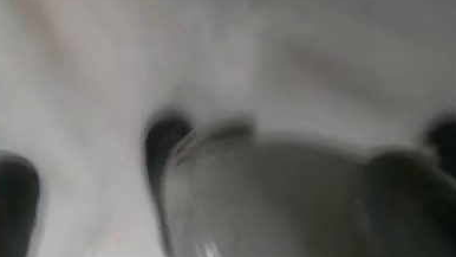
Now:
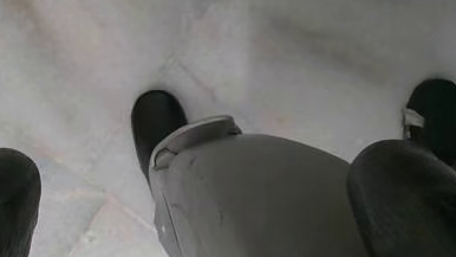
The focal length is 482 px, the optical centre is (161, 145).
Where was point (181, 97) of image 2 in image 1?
[193, 119]
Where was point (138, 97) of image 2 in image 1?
[149, 115]
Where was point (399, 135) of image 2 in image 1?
hidden
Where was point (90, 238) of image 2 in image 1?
[93, 253]
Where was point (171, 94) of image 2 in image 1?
[184, 113]
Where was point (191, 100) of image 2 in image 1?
[203, 122]
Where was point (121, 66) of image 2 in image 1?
[134, 85]
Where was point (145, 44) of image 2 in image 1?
[161, 64]
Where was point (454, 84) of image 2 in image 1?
out of view
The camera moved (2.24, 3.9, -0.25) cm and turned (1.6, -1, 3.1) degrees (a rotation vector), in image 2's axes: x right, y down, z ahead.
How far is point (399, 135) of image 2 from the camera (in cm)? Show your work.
Same point in image 1: hidden, so can't triangulate
Estimated depth: about 59.1 cm
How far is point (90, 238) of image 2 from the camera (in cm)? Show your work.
Same point in image 1: (93, 253)
Lens distortion: small
Corrected for the turn = (93, 253) rotated by (-1.6, 1, -3.1) degrees = (107, 270)
Parallax in y = 270 - 238 = 32 px
Pixels from centre = 270 - 145 = 125 px
Depth = (focal length * move down - pixels from centre * move ahead) / parallax = (482 * 3.9 - 125 * (-0.25)) / 32 = (1879.8 - (-31.25)) / 32 = 1911.05 / 32 = 59.7 cm
